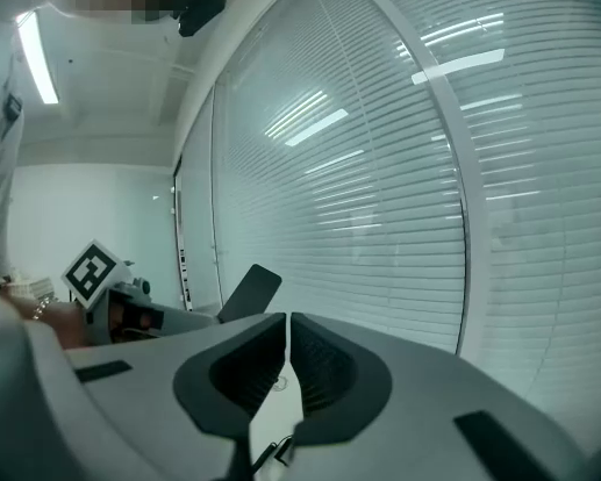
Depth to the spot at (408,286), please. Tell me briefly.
Its depth is about 32 centimeters.
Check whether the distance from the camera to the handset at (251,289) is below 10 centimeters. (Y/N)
N
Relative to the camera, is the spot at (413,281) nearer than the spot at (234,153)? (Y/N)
Y
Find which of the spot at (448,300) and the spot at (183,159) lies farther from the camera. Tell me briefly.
That's the spot at (183,159).
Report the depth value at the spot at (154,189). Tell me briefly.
208 centimeters or so.
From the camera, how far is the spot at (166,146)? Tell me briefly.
About 219 centimeters.
